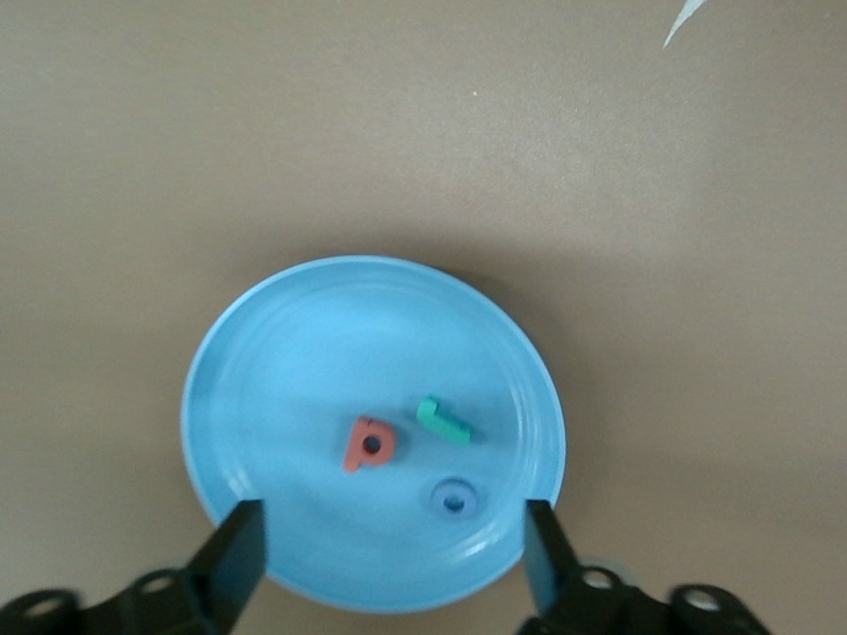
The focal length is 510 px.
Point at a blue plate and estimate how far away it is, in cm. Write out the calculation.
Pixel: (339, 340)
Endpoints: (239, 299), (511, 565)
Apparent span = √((511 − 239)² + (565 − 299)²) = 380 px
Actual span ≈ 19.5 cm
Depth = focal length × actual span / apparent span = 510 × 19.5 / 380 = 26.2 cm
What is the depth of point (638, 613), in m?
0.10
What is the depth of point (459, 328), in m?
0.26
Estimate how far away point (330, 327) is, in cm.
26.7
